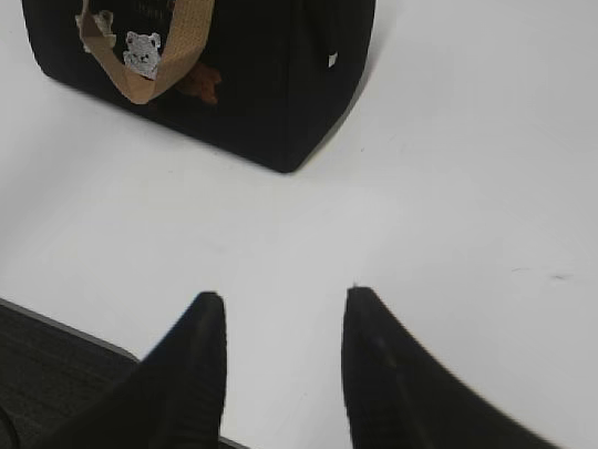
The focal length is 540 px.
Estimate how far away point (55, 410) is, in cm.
118.7
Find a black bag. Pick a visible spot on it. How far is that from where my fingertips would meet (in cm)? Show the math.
Where the fingertips would meet: at (287, 334), depth ≈ 12.1 cm
Black bag: at (257, 63), depth ≈ 38.3 cm
Ahead = object depth - fingertip depth = 38.3 - 12.1 = 26.2 cm
Right of the fingertips ≈ -2.4 cm
Down from the fingertips ≈ -13.6 cm
Distance = sqrt(ahead^2 + right^2 + down^2) = sqrt(26.2^2 + (-2.4)^2 + (-13.6)^2) = 29.6 cm
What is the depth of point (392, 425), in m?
0.08
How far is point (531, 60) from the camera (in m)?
0.54
